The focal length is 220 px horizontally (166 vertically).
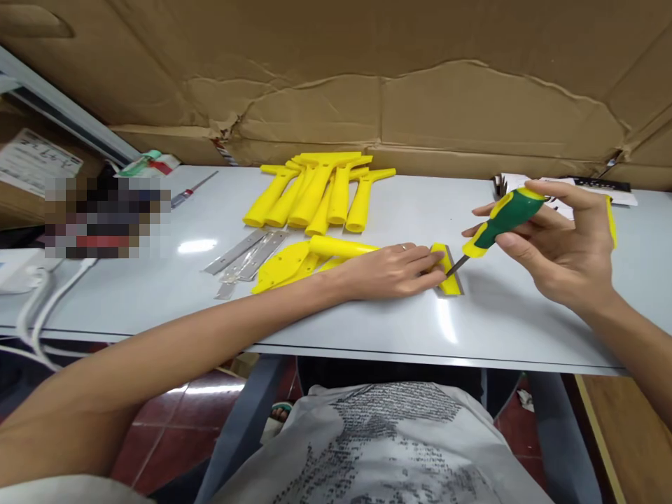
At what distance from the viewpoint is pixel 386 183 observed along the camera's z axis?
0.436 meters

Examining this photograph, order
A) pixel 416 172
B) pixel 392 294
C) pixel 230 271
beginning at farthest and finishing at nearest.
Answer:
1. pixel 416 172
2. pixel 230 271
3. pixel 392 294

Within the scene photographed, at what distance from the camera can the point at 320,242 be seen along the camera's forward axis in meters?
0.281

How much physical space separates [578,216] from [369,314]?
233mm

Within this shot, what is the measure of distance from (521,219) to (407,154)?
0.977 feet

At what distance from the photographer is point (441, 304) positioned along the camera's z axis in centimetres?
25.3

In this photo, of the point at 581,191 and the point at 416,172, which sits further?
the point at 416,172

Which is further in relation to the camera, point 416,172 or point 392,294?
point 416,172

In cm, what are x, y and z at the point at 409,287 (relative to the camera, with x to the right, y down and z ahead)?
(7.3, 4.6, 21.0)

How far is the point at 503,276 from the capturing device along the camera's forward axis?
0.836 feet

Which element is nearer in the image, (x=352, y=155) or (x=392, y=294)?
(x=392, y=294)

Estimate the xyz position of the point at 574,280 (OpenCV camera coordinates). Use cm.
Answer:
(17.8, 2.9, 13.2)

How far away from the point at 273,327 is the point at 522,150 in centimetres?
49.2

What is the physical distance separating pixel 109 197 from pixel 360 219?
51.0cm

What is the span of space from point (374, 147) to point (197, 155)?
332 millimetres

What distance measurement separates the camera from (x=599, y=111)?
22.6 cm

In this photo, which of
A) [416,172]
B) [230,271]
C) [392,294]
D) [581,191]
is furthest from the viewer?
[416,172]

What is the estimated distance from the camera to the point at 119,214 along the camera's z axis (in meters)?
0.432

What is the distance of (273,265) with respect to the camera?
332mm

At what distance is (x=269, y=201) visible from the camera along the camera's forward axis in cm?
38.1

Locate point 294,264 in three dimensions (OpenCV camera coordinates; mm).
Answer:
(-50, 22, 317)

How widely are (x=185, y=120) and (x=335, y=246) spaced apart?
0.399 metres

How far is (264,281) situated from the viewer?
0.321 metres
